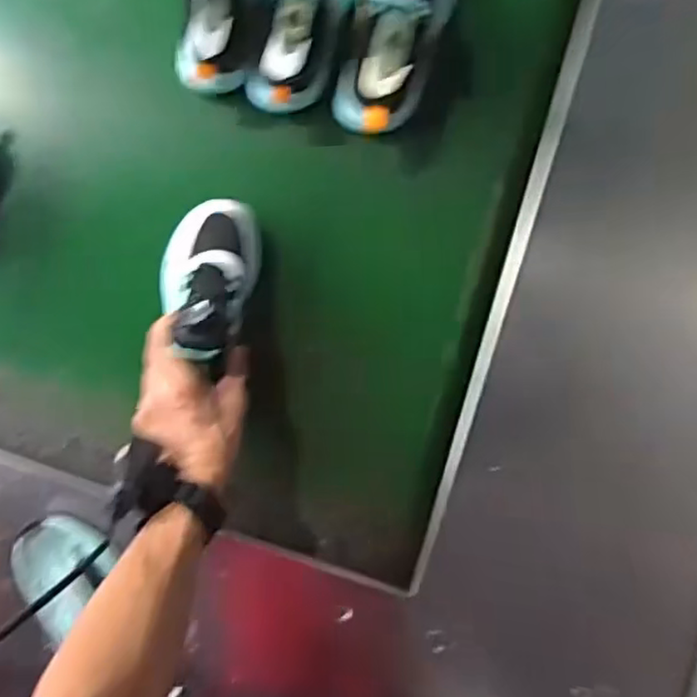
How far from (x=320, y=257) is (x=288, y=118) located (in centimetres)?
14.2

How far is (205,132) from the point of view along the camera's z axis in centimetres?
64.6

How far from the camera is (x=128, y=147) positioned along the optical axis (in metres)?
0.642

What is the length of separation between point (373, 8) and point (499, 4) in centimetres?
15.3

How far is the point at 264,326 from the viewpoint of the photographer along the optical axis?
0.660 m

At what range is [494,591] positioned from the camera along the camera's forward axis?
66.4 cm

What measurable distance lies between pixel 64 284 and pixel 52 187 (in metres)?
0.102

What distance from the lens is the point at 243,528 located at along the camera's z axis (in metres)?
0.644

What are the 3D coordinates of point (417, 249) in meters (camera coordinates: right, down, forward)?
(0.062, -0.104, 0.686)

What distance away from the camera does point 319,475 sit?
2.218ft

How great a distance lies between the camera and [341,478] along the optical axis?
0.680m

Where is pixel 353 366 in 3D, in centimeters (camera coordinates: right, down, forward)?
(-0.1, 1.4, 68.8)

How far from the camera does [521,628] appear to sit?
2.179 ft

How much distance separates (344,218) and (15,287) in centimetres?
34.6

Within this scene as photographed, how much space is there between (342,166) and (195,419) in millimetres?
291

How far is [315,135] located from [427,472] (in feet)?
1.140

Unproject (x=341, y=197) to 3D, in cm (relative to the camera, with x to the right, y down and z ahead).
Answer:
(-1.1, -15.4, 66.2)

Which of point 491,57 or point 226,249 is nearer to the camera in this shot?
point 226,249

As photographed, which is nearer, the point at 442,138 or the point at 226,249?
the point at 226,249

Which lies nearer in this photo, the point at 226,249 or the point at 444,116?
the point at 226,249

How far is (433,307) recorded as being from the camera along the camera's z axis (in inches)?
27.37
